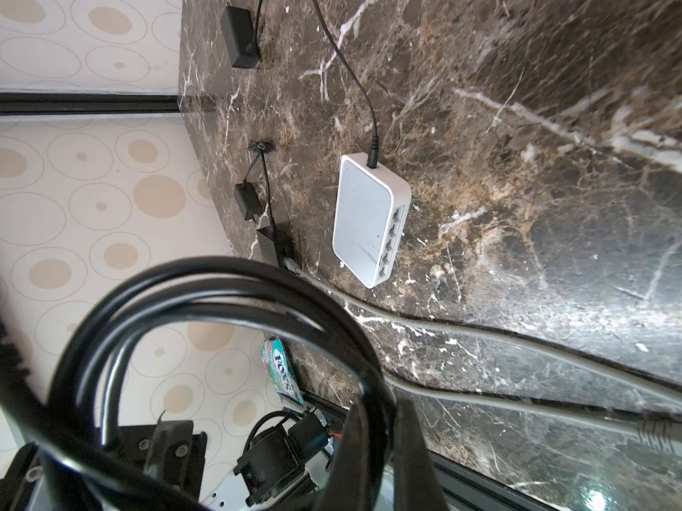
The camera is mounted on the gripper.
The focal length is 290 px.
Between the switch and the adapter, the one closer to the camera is the switch.
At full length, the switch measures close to 10.8 centimeters.
